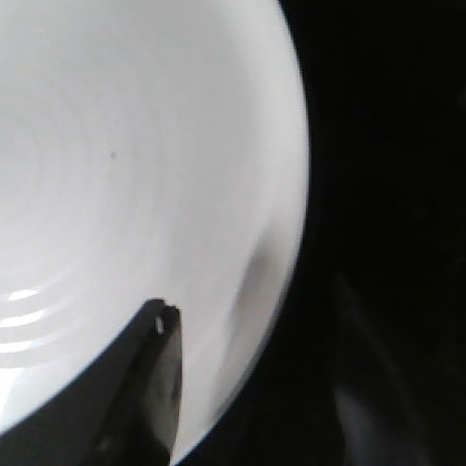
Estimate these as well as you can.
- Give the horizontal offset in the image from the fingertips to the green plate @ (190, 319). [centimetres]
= not found
